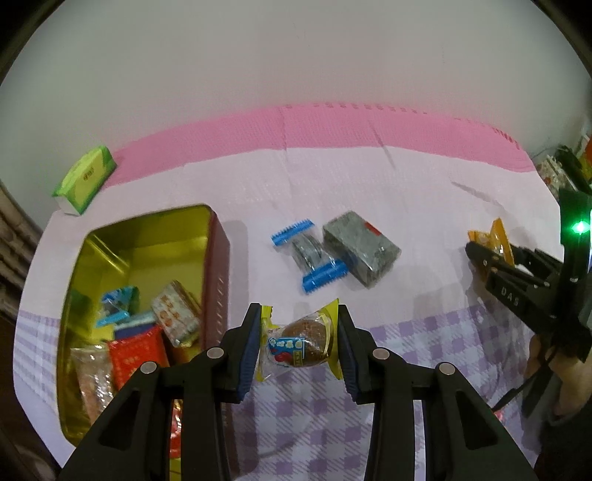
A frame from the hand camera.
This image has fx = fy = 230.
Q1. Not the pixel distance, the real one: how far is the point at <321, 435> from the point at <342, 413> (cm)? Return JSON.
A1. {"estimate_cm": 2.3}

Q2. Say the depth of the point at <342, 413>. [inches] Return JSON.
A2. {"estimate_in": 5.2}

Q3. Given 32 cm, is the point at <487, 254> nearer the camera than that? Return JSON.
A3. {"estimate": true}

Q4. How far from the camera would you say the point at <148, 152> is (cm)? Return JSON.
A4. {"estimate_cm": 33.6}

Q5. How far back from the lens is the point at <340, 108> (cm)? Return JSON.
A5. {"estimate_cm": 35.6}

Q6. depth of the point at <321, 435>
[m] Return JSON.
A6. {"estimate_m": 0.125}

